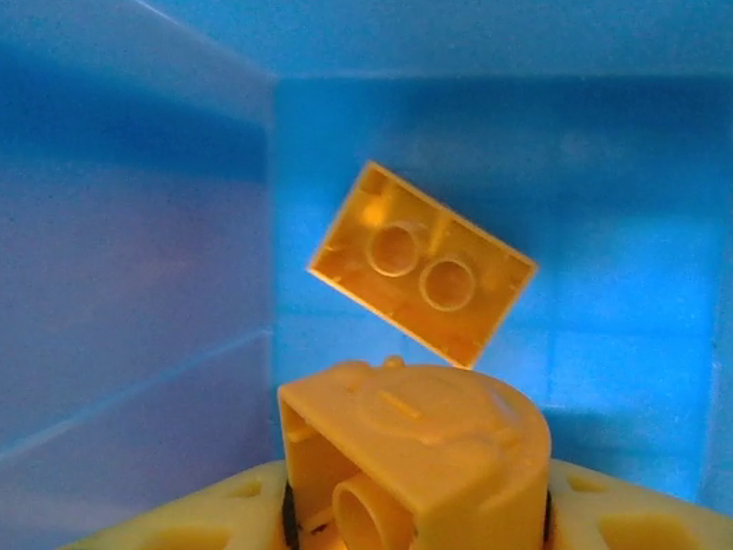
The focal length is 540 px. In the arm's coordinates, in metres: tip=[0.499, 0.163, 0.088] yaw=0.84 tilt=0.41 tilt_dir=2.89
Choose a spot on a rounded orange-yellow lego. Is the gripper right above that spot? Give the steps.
Rounded orange-yellow lego: at (417, 462)
Where the gripper would land: (414, 486)
Gap right in the picture ≈ 0.006 m
Gap up in the picture ≈ 0.016 m
Picture right, in the arm's axes = (cos(yaw), sin(yaw)) = (cos(0.84), sin(0.84)) = (0.667, 0.745)
Picture up, in the arm's axes = (-sin(yaw), cos(yaw)) = (-0.745, 0.667)
Move = gap right × picture right + gap up × picture up = 0.006 × (0.667, 0.745) + 0.016 × (-0.745, 0.667) = (-0.008, 0.015) m
Target = tip + move = (0.499, 0.163) + (-0.008, 0.015) = (0.491, 0.178) m
Length of the move = √((-0.008)² + 0.015²) = 0.017 m
Lined up (within 0.02 m)? 0.017 < 0.02, so yes
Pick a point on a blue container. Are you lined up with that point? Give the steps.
Blue container: at (126, 254)
Where the gripper would land: (414, 486)
Gap right in the picture ≈ -0.057 m
Gap up in the picture ≈ 0.041 m
Picture right, in the arm's axes = (cos(yaw), sin(yaw)) = (cos(0.84), sin(0.84)) = (0.667, 0.745)
Picture up, in the arm's axes = (-sin(yaw), cos(yaw)) = (-0.745, 0.667)
Move = gap right × picture right + gap up × picture up = -0.057 × (0.667, 0.745) + 0.041 × (-0.745, 0.667) = (-0.069, -0.015) m
Target = tip + move = (0.499, 0.163) + (-0.069, -0.015) = (0.430, 0.148) m
Length of the move = √((-0.069)² + (-0.015)²) = 0.071 m
Lined up (within 0.02 m)? 0.071 ≥ 0.02, so no
